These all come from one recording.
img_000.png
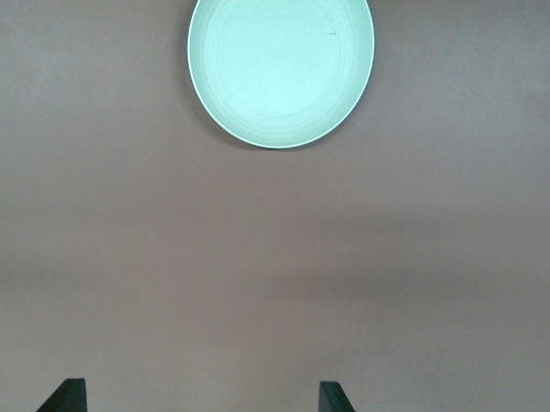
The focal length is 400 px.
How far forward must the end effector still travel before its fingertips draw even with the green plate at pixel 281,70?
0.369 m
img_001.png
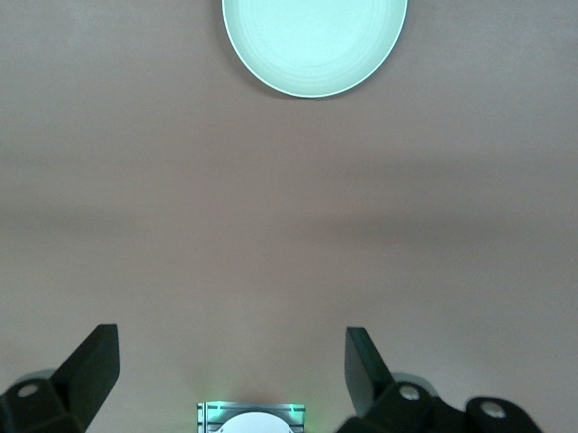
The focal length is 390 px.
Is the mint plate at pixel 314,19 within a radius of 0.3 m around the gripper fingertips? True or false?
False
